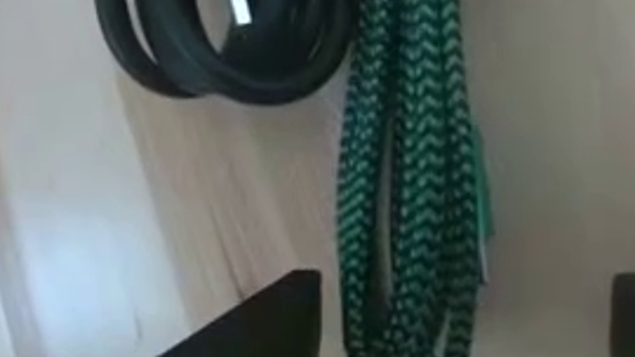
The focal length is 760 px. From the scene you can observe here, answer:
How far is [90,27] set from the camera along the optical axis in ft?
0.50

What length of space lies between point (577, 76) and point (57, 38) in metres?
0.10

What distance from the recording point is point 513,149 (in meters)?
0.12

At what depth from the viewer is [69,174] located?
0.511 ft

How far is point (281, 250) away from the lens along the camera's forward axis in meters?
0.14

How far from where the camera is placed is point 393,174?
0.11 m

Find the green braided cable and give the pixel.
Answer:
[408, 113]

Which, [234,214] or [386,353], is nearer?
[386,353]

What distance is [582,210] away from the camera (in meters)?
0.11

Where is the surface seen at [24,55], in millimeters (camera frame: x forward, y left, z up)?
(160, 58, 25)

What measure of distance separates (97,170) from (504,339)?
8.4cm

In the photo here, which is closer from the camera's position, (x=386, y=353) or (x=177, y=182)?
(x=386, y=353)

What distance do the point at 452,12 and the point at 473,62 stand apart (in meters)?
0.01

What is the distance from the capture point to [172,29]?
11.3cm

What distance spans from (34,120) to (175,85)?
0.05 m

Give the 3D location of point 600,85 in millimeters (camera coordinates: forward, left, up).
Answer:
(109, -42, 14)

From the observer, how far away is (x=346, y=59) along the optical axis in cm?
12.6

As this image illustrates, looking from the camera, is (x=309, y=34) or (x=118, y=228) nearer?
(x=309, y=34)
